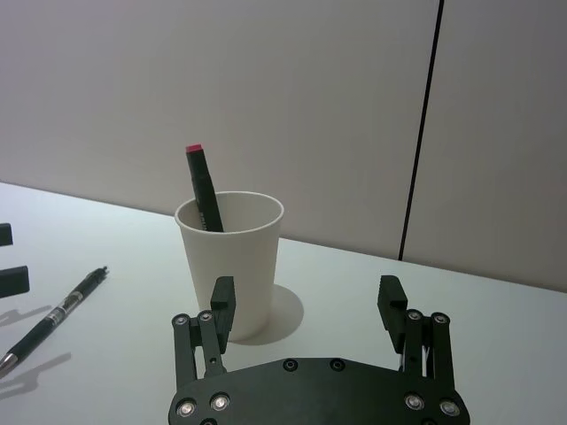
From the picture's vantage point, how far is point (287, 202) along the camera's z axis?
465 mm

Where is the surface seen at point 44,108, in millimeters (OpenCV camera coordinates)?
(-388, -168, 556)

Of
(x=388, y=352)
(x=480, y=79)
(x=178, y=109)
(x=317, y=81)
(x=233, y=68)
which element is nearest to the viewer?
(x=388, y=352)

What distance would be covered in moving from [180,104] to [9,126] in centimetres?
36.7

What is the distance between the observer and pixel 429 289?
1.242 feet

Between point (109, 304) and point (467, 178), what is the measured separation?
1.298 feet

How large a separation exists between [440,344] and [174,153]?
1.466ft

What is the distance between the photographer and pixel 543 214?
359mm

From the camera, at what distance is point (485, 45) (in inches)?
12.69

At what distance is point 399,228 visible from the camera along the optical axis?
0.424 meters

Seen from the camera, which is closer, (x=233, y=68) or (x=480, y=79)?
(x=480, y=79)

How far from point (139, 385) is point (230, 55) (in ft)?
1.170

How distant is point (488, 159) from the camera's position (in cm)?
35.9

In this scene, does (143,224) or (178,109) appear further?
(143,224)

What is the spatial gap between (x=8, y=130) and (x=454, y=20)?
2.322 feet

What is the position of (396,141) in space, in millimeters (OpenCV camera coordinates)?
(123, -79, 385)

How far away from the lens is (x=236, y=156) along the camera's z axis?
46.5cm

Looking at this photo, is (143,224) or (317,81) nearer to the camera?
(317,81)

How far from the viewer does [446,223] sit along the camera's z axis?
400mm

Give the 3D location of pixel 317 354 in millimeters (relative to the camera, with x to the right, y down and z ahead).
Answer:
(27, 120, 292)

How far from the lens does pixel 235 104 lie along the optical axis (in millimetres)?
437

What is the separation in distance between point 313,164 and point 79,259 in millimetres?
310

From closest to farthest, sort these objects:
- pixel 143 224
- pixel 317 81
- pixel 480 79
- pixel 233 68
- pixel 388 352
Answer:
pixel 388 352 → pixel 480 79 → pixel 317 81 → pixel 233 68 → pixel 143 224
